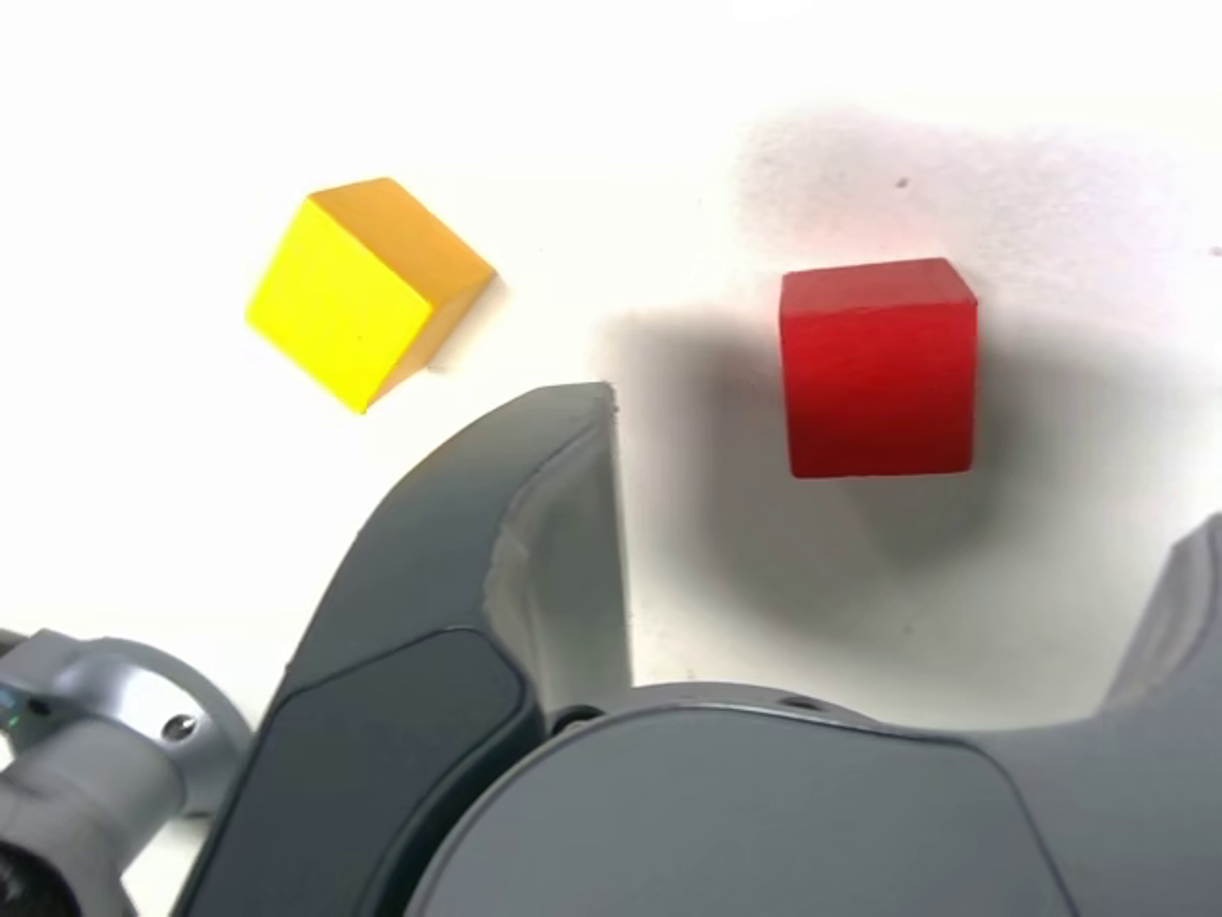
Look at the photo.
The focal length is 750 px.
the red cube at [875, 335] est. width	3.9 cm
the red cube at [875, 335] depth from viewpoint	15.6 cm
